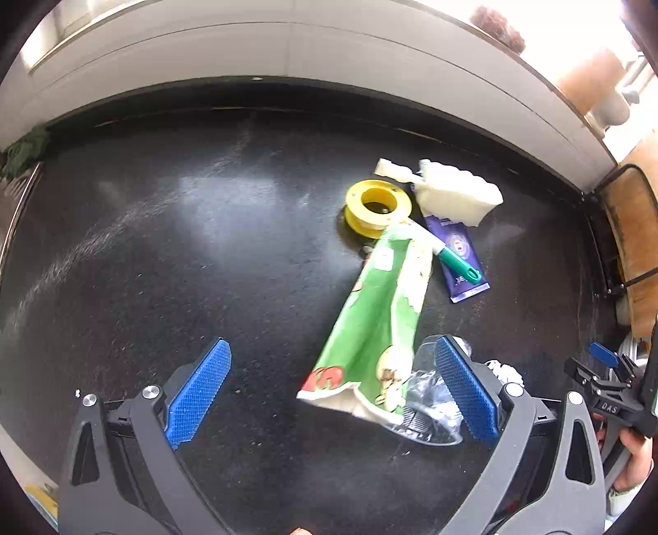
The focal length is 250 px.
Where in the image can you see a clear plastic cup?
(428, 408)

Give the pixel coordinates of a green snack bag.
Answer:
(378, 321)

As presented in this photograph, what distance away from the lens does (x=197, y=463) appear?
0.442 feet

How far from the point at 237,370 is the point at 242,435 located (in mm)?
53

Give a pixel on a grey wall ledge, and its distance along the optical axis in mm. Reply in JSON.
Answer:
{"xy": [329, 54], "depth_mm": 221}

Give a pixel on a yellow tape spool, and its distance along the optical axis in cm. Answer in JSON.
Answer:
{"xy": [378, 206], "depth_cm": 22.9}

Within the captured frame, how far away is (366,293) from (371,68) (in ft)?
0.914

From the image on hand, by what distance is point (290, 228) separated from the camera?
217 millimetres

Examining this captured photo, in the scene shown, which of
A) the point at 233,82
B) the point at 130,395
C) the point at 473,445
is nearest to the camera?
the point at 130,395

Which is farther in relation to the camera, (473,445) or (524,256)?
(524,256)

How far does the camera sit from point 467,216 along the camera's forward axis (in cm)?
23.0

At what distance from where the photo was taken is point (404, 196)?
21.4 centimetres

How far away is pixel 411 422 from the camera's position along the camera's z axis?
16.1 centimetres

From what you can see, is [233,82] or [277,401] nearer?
[277,401]

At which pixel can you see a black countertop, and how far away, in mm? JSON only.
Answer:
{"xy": [206, 247], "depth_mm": 197}

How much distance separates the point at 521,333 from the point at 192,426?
0.315 metres

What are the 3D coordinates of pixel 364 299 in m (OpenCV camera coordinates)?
(0.021, 0.019, 0.148)

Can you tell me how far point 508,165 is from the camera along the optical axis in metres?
0.335

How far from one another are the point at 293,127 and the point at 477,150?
0.925ft

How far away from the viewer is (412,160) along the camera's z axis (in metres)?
0.278

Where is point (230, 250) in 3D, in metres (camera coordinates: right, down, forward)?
(-0.083, -0.015, 0.200)

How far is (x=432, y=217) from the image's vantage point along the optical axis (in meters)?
0.235

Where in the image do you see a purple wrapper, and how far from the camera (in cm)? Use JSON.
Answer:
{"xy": [464, 252], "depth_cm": 23.1}
